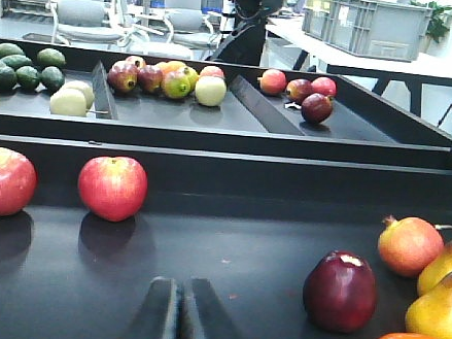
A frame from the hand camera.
Determine whether the dark red apple is wider than 3.1 centimetres.
Answer:
yes
What depth would a depth sensor at the camera report for the dark red apple?
Answer:
53.4 centimetres
